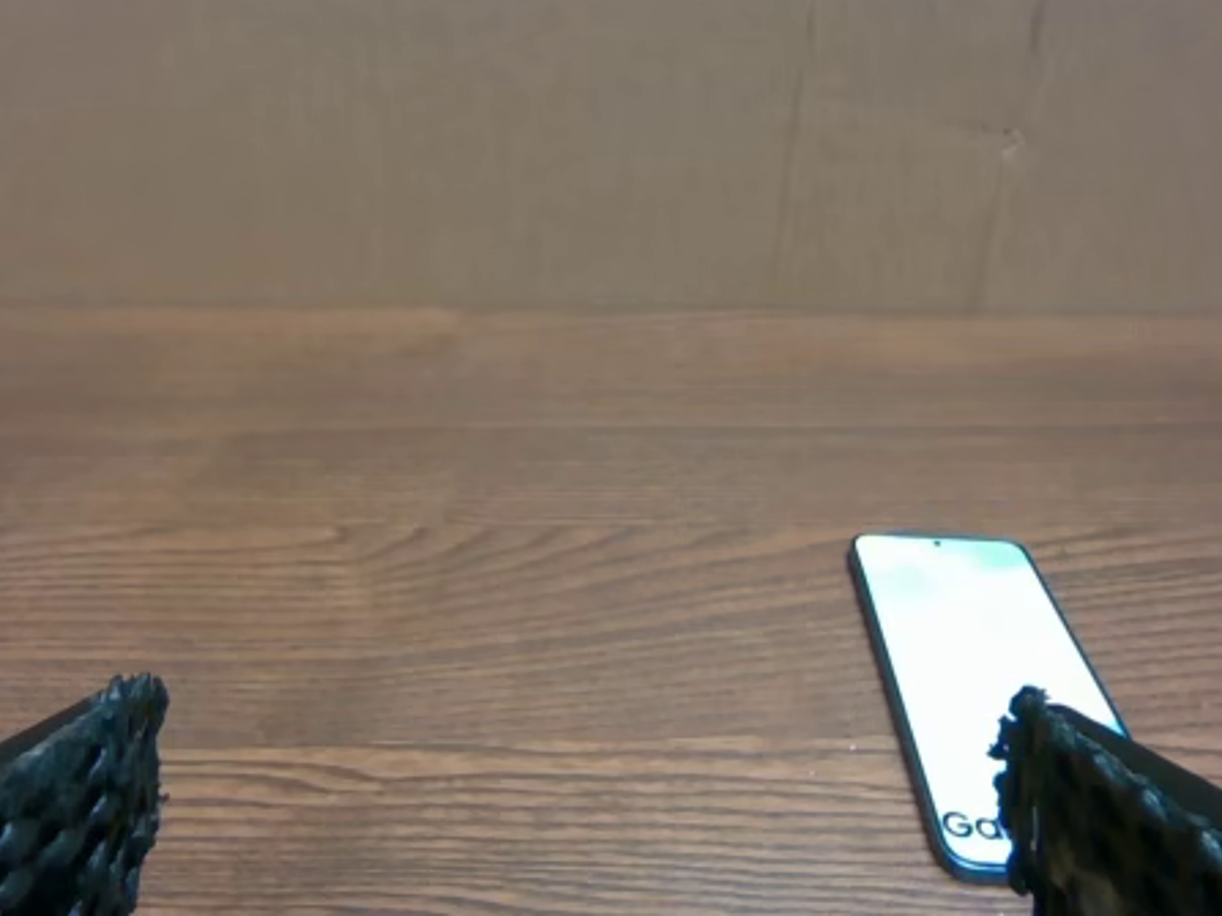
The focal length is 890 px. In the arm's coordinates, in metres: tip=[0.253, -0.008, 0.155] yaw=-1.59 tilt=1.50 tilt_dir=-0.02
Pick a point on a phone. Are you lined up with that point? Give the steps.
Phone: at (974, 641)
Going straight down, the gripper lands: below the picture
Error right in the picture ≈ 0.152 m
Error up in the picture ≈ 0.184 m
Picture right, in the arm's axes = (cos(yaw), sin(yaw)) = (cos(-1.59), sin(-1.59)) = (-0.019, -1.000)
Picture up, in the arm's axes = (-sin(yaw), cos(yaw)) = (1.000, -0.019)
Move = error right × picture right + error up × picture up = 0.152 × (-0.019, -1.000) + 0.184 × (1.000, -0.019) = (0.181, -0.155) m
New position = tip + move = (0.253, -0.008) + (0.181, -0.155) = (0.434, -0.163) m
Length of the move = √(0.181² + (-0.155)²) = 0.238 m
Lined up (within 0.02 m)? 0.238 ≥ 0.02, so no
